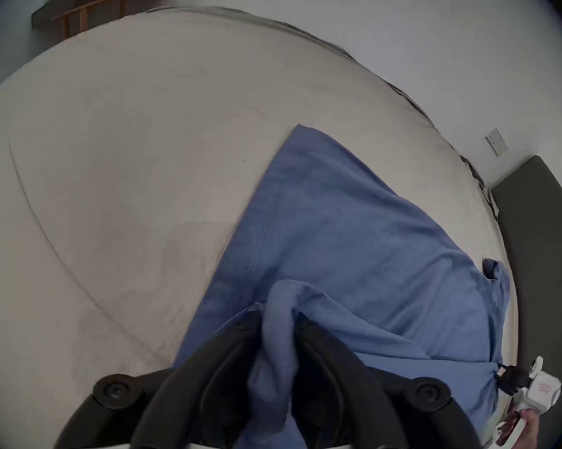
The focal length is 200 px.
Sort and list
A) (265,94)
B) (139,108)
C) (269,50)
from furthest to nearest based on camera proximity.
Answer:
(269,50) → (265,94) → (139,108)

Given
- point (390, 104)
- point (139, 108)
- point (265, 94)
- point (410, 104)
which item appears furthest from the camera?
point (410, 104)

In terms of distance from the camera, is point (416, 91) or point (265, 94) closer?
point (265, 94)

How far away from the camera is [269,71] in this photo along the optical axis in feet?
0.846

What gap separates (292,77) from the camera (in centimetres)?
27.6

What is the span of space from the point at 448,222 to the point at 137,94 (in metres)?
0.483

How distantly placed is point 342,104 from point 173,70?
265mm

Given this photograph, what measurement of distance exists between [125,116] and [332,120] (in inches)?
9.85

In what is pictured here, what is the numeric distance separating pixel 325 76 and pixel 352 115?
155 millimetres

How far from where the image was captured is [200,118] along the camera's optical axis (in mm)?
167

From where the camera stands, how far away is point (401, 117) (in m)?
0.441

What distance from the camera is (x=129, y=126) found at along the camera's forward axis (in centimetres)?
14.3

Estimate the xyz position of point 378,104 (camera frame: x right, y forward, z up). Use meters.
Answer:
(0.237, 0.393, 0.287)

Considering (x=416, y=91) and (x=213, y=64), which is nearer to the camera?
(x=213, y=64)

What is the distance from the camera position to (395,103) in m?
0.508

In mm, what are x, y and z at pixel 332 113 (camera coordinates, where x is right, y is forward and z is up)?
(76, 256, 160)

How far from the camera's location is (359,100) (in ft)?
1.121

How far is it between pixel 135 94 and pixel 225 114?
0.121 m

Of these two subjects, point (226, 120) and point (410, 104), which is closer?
point (226, 120)

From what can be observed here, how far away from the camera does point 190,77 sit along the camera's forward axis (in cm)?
19.0

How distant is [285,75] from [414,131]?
383 mm

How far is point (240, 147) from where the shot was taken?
0.167 meters

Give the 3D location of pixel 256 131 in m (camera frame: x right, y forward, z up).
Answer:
(-0.023, 0.180, 0.089)
